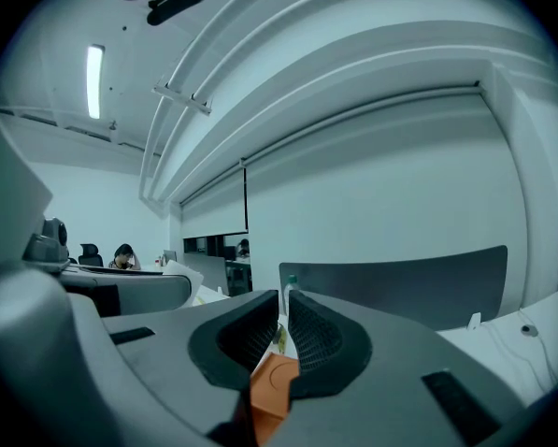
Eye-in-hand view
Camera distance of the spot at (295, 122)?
The spot at (295, 122) lies at roughly 76.3 centimetres from the camera.
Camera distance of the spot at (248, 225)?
The spot at (248, 225) lies at roughly 112.6 centimetres from the camera.
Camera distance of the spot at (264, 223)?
The spot at (264, 223) lies at roughly 101.8 centimetres from the camera.
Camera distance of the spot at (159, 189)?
The spot at (159, 189) lies at roughly 220.3 centimetres from the camera.
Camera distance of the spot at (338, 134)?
The spot at (338, 134) lies at roughly 68.8 centimetres from the camera.
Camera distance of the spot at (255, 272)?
The spot at (255, 272) lies at roughly 106.4 centimetres from the camera.
